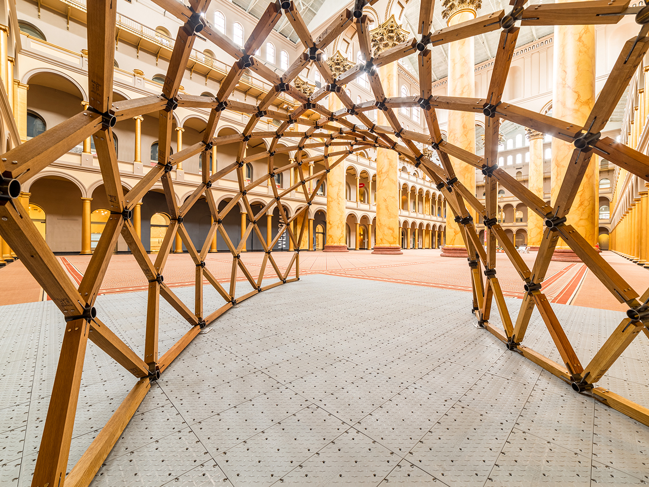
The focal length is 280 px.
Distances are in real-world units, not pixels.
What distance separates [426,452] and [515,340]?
1395 mm

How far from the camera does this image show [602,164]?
30204 mm

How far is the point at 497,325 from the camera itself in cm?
271

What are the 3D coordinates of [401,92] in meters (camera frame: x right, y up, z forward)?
(8.18, 15.79, 28.84)

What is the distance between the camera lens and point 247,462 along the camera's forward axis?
113cm

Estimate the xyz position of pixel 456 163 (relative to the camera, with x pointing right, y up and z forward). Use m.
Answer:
(5.77, 3.46, 11.91)

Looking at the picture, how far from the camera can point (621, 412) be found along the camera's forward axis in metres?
1.35

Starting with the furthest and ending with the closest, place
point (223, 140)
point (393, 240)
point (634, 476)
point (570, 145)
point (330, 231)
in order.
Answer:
point (330, 231)
point (393, 240)
point (570, 145)
point (223, 140)
point (634, 476)

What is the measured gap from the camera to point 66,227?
50.2 feet

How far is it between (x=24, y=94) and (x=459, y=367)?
58.6 ft

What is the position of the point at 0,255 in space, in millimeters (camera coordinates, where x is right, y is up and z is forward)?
(-9739, -360, 8794)

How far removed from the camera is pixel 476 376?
1.74 metres

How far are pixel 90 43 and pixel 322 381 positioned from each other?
203 cm

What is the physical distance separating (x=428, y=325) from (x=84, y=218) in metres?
16.5

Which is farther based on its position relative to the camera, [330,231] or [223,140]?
[330,231]

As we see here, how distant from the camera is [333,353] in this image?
6.86ft

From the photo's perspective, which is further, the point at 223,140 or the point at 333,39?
the point at 223,140

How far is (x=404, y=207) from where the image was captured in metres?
31.9

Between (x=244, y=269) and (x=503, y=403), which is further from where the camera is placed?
(x=244, y=269)

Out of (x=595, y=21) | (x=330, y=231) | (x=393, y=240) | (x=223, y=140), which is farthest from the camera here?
(x=330, y=231)

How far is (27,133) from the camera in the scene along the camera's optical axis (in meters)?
13.6

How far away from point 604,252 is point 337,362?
30.4m

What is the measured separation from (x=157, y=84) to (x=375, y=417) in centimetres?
1911
